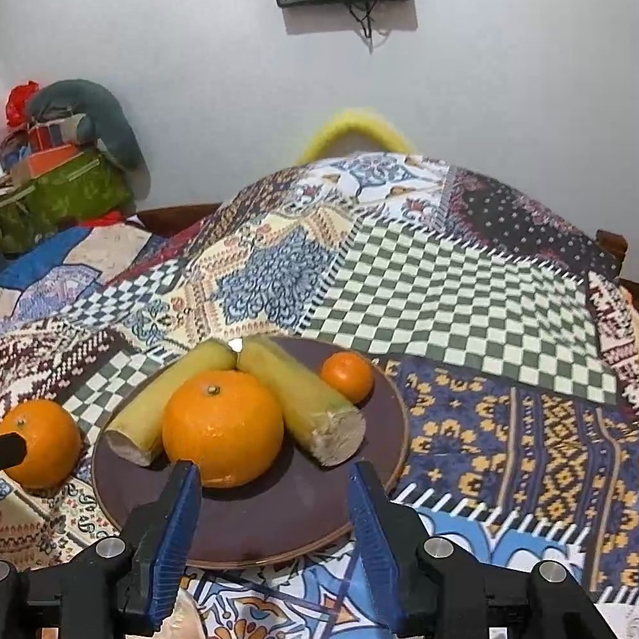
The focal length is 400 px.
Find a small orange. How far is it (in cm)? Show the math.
Pixel: (223, 422)
Edges: (176, 390), (271, 464)
Span in pixels = √((271 - 176)² + (464 - 390)²) = 120 px
Actual span ≈ 6.3 cm
Distance from the camera = focal length · actual span / span in pixels = 400 · 6.3 / 120 = 21.0 cm
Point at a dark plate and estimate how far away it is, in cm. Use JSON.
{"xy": [280, 517], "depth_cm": 19.4}
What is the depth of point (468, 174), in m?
0.44
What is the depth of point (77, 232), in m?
0.94
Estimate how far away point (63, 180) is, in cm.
121.5
